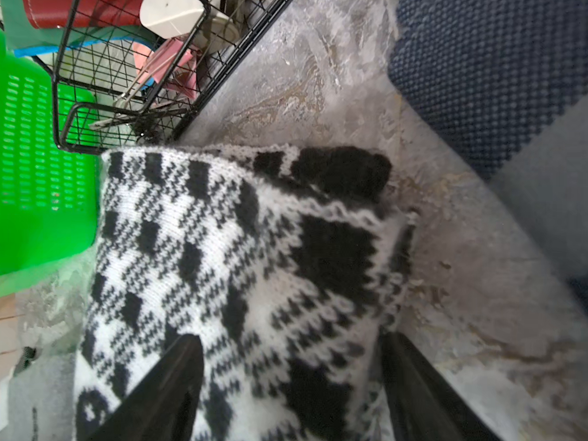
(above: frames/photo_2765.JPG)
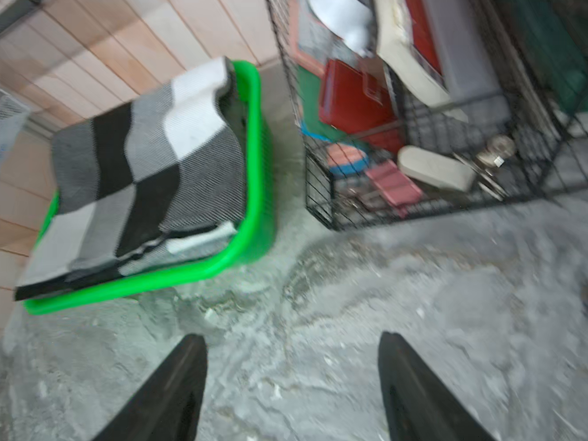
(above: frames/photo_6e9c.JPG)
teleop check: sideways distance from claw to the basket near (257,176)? left: 46 mm
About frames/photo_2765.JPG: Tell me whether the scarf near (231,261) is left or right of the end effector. left
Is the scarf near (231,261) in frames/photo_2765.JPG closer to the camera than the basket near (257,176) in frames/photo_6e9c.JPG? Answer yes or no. yes
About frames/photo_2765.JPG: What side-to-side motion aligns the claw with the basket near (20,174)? left: 275 mm
